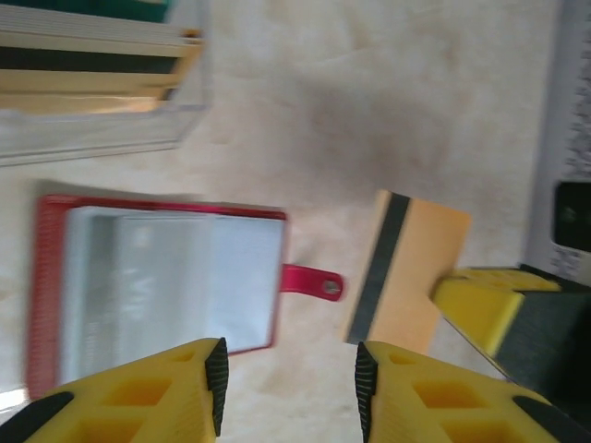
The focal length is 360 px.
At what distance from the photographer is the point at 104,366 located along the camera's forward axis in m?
0.19

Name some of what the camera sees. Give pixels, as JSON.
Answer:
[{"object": "clear tray", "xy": [102, 138]}]

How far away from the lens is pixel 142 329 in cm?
20.4

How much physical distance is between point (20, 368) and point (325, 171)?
23.3 cm

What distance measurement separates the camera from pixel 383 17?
0.32 meters

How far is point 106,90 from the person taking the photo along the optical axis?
161 millimetres

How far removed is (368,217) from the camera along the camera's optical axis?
0.34 meters

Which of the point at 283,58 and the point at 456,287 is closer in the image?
the point at 456,287

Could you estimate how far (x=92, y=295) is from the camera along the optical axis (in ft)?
0.60

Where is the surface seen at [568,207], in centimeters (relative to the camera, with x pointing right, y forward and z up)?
(16.6, 21.4, 1.0)

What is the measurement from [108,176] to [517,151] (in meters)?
0.60

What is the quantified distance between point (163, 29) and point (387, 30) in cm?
24.5

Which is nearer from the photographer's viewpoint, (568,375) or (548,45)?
(568,375)

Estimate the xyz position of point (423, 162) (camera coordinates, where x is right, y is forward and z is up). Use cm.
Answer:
(14.5, 39.3, 6.7)

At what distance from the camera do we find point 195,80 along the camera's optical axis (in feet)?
0.71

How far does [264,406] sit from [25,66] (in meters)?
0.27

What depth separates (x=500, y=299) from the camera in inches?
6.99

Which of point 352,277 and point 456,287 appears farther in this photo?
point 352,277
